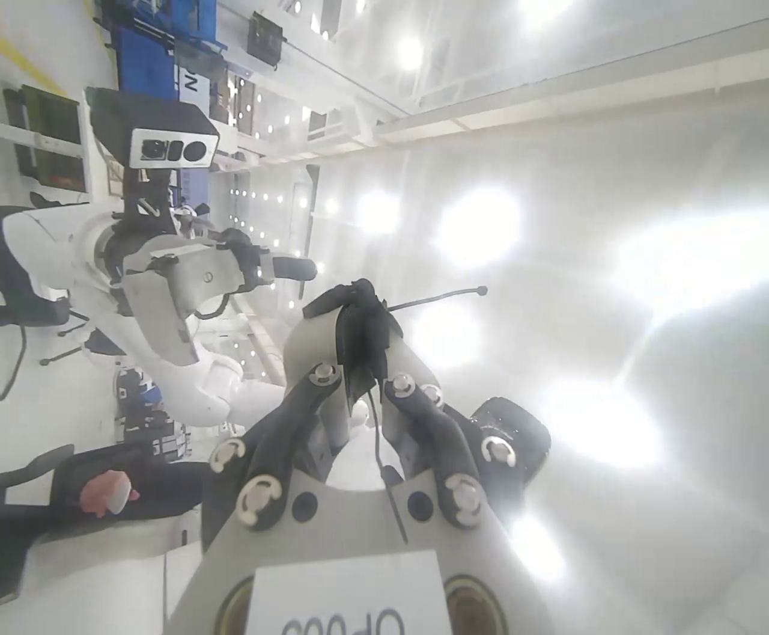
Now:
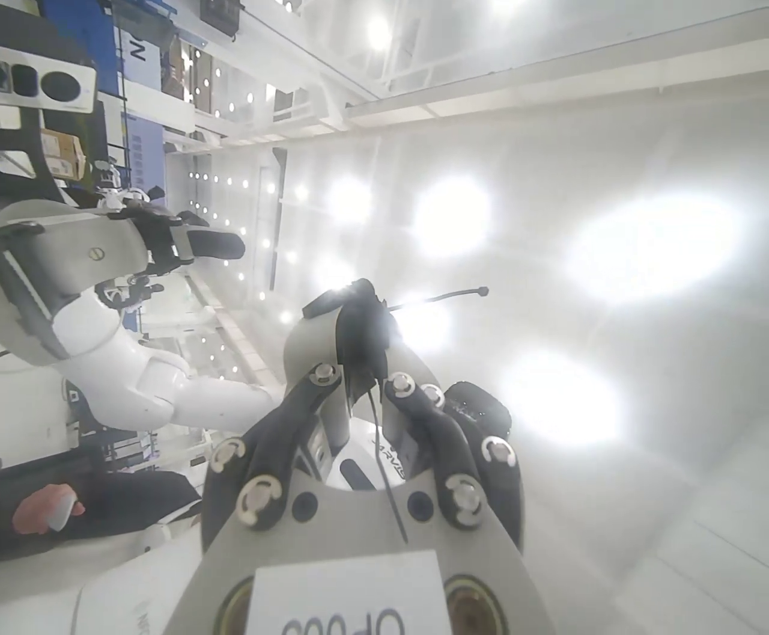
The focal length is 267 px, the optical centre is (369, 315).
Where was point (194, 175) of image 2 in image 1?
[235, 192]
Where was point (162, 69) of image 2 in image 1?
[211, 97]
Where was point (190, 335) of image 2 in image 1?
[224, 340]
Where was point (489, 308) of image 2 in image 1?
[517, 321]
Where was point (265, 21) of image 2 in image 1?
[304, 50]
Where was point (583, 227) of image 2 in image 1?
[624, 239]
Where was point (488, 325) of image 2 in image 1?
[518, 340]
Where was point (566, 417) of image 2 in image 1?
[606, 441]
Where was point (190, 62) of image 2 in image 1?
[235, 90]
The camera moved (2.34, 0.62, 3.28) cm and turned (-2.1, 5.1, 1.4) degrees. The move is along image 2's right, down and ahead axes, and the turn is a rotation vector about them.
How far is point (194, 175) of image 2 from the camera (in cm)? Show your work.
In image 1: (235, 192)
Lens distortion: small
Corrected for the turn = (235, 192) rotated by (2.1, -5.1, -1.4) degrees = (198, 177)
Disparity in x = 198 − 194 = 4 px, too small to triangulate
Depth by eye ≈ 677.8 cm
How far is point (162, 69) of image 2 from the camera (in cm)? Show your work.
In image 1: (211, 97)
Lens distortion: small
Corrected for the turn = (211, 97) rotated by (2.1, -5.1, -1.4) degrees = (165, 70)
Disparity in x = 165 − 162 = 3 px, too small to triangulate
Depth by eye ≈ 449.0 cm
